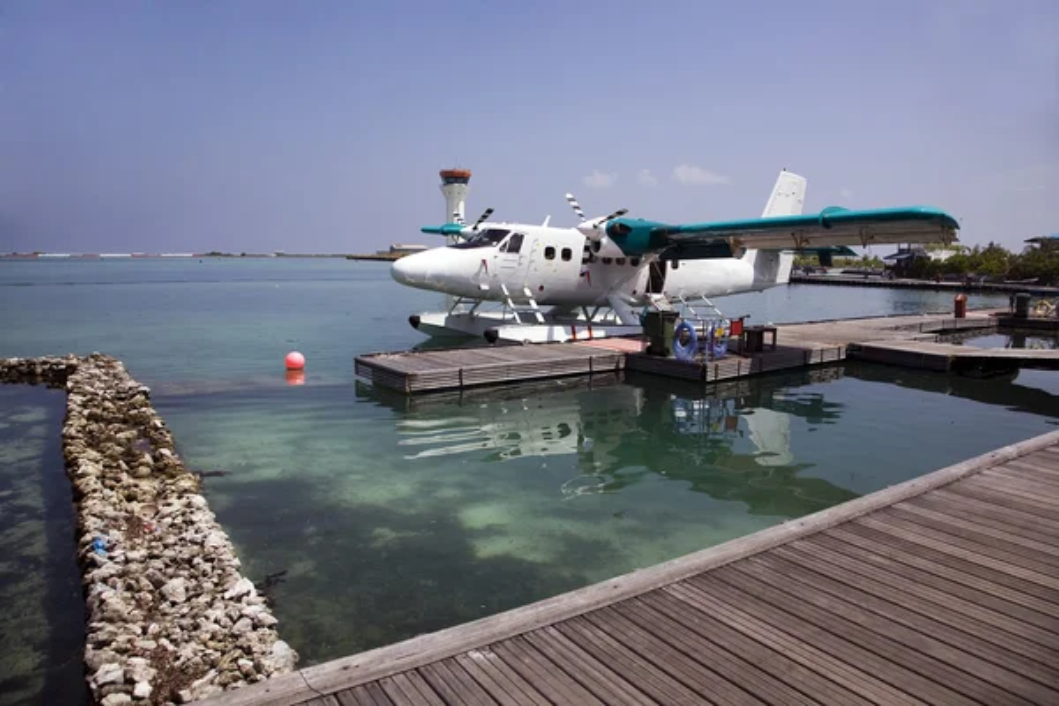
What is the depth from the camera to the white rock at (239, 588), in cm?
491.8
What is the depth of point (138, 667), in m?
3.91
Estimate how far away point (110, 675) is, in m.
3.83
